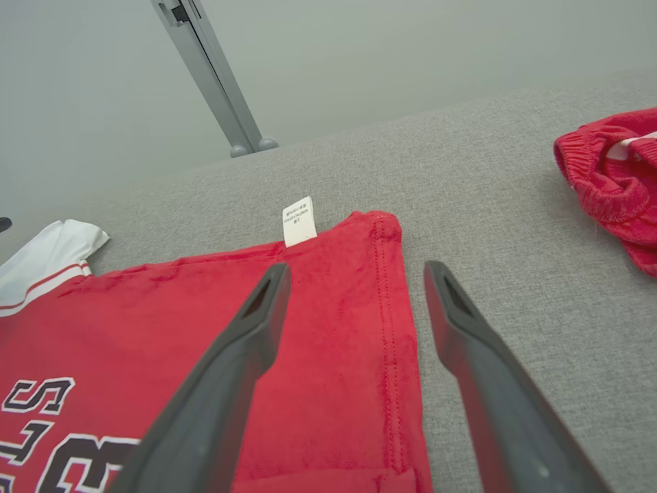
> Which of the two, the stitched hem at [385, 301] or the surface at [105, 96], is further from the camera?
the surface at [105, 96]
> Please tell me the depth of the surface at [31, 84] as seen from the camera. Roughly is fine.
25 inches
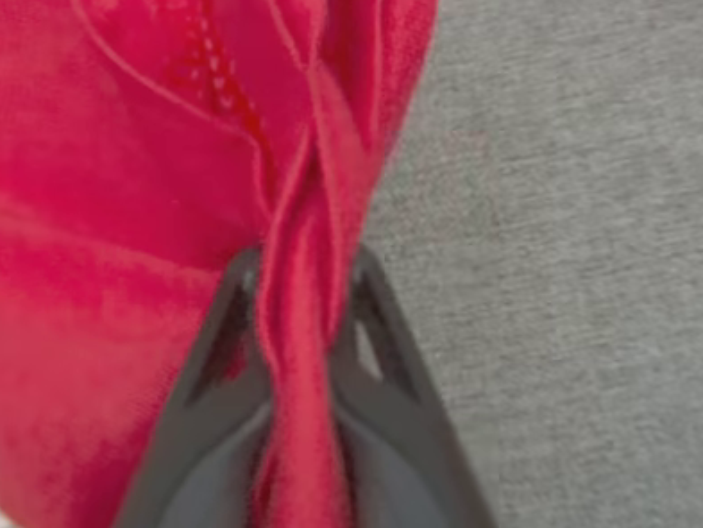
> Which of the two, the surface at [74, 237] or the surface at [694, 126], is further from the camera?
the surface at [694, 126]
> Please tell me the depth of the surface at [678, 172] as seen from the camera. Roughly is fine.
6 inches
